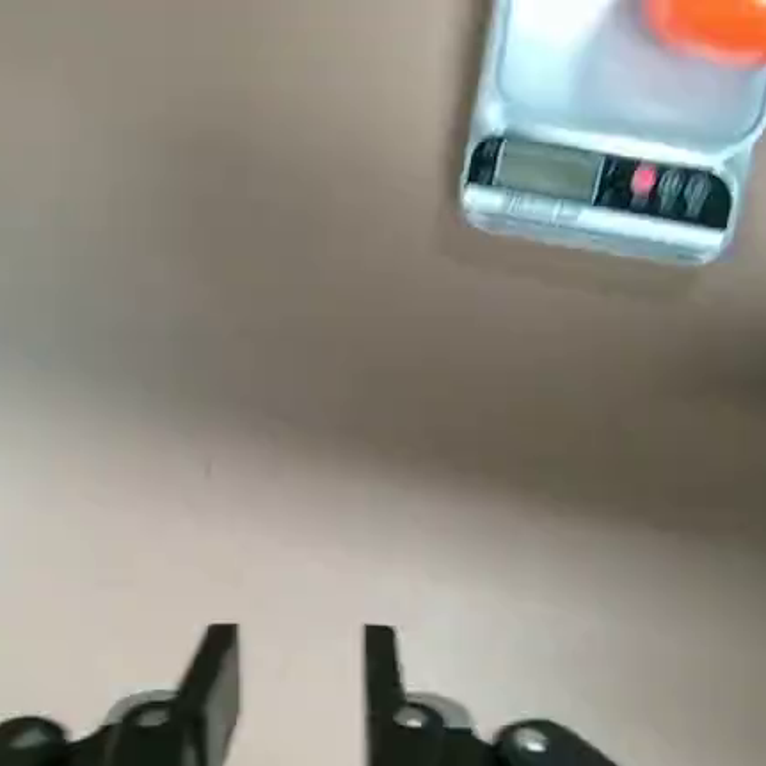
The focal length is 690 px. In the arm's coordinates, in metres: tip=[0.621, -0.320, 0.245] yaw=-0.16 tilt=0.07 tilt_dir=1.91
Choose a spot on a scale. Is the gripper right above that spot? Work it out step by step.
Scale: pixel (614, 141)
Going straight down, the gripper lands at: (345, 493)
Offset right in the image ≈ 0.140 m
Offset up in the image ≈ 0.189 m
Image right, in the arm's axes = (cos(yaw), sin(yaw)) = (cos(-0.16), sin(-0.16)) = (0.987, -0.159)
Image up, in the arm's axes = (-sin(yaw), cos(yaw)) = (0.159, 0.987)
Move = offset right × image right + offset up × image up = 0.140 × (0.987, -0.159) + 0.189 × (0.159, 0.987) = (0.168, 0.164) m
Goal = tip + move = (0.621, -0.320) + (0.168, 0.164) = (0.789, -0.156) m
Distance to move = √(0.168² + 0.164²) = 0.235 m
Lined up (within 0.02 m)? 0.235 ≥ 0.02, so no
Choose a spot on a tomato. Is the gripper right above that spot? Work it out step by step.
Tomato: pixel (745, 31)
Going straight down, the gripper lands at: (345, 493)
Offset right in the image ≈ 0.176 m
Offset up in the image ≈ 0.215 m
Image right, in the arm's axes = (cos(yaw), sin(yaw)) = (cos(-0.16), sin(-0.16)) = (0.987, -0.159)
Image up, in the arm's axes = (-sin(yaw), cos(yaw)) = (0.159, 0.987)
Move = offset right × image right + offset up × image up = 0.176 × (0.987, -0.159) + 0.215 × (0.159, 0.987) = (0.208, 0.184) m
Goal = tip + move = (0.621, -0.320) + (0.208, 0.184) = (0.829, -0.136) m
Distance to move = √(0.208² + 0.184²) = 0.278 m
Lined up (within 0.02 m)? 0.278 ≥ 0.02, so no
